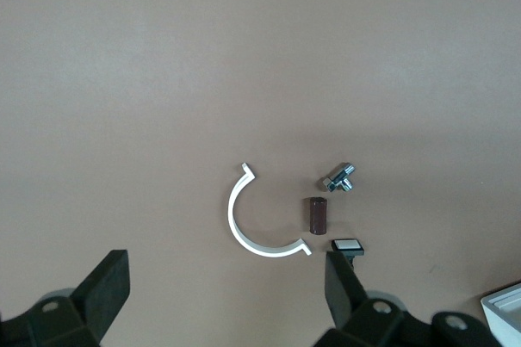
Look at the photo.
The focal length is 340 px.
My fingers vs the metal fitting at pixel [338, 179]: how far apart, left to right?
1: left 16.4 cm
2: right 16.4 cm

2

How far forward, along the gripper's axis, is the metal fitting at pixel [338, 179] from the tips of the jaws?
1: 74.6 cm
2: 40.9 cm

2

